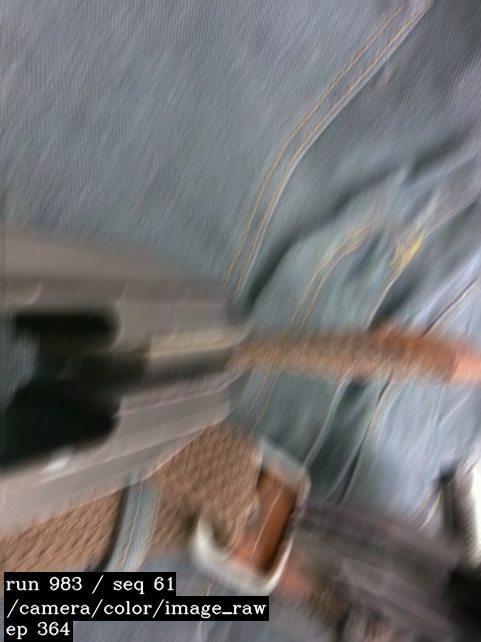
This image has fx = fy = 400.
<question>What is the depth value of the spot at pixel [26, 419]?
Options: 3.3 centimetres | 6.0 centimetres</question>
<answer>6.0 centimetres</answer>
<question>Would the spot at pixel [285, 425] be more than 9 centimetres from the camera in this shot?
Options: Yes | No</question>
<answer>Yes</answer>
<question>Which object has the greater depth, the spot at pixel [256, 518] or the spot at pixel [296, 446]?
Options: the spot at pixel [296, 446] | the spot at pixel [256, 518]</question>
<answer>the spot at pixel [296, 446]</answer>
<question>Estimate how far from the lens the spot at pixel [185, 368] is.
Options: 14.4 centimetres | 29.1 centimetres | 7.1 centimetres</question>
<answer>7.1 centimetres</answer>
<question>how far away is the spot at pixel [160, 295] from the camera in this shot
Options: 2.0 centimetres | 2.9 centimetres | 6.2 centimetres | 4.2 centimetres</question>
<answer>6.2 centimetres</answer>
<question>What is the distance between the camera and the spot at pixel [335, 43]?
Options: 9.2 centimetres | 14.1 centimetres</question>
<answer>14.1 centimetres</answer>
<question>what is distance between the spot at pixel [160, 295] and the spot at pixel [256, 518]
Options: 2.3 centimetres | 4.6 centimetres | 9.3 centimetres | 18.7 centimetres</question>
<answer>9.3 centimetres</answer>
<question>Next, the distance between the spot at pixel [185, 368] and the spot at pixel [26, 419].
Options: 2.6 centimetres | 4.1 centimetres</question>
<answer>2.6 centimetres</answer>
